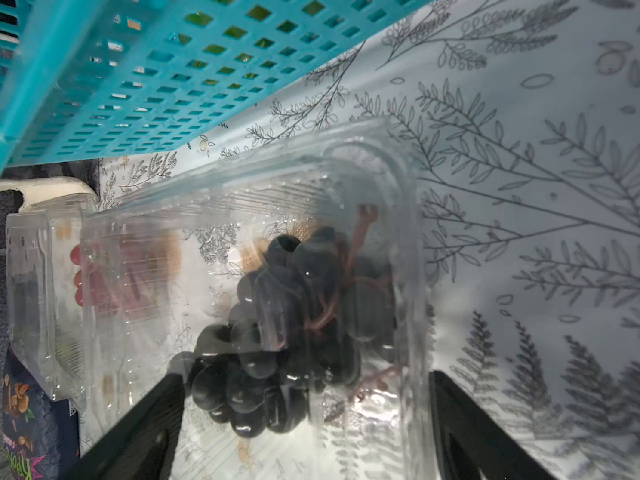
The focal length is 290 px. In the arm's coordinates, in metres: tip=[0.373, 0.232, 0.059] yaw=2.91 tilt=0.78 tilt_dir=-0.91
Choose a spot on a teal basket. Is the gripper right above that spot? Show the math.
Teal basket: pixel (72, 111)
Where the gripper would land: (367, 342)
Error right in the picture ≈ -0.084 m
Error up in the picture ≈ 0.091 m
Picture right, in the arm's axes = (cos(yaw), sin(yaw)) = (cos(2.91), sin(2.91)) = (-0.973, 0.230)
Picture up, in the arm's axes = (-sin(yaw), cos(yaw)) = (-0.230, -0.973)
Move = error right × picture right + error up × picture up = -0.084 × (-0.973, 0.230) + 0.091 × (-0.230, -0.973) = (0.061, -0.108) m
Goal = tip + move = (0.373, 0.232) + (0.061, -0.108) = (0.434, 0.124) m
Distance to move = √(0.061² + (-0.108)²) = 0.124 m
Lined up (within 0.02 m)? 0.124 ≥ 0.02, so no
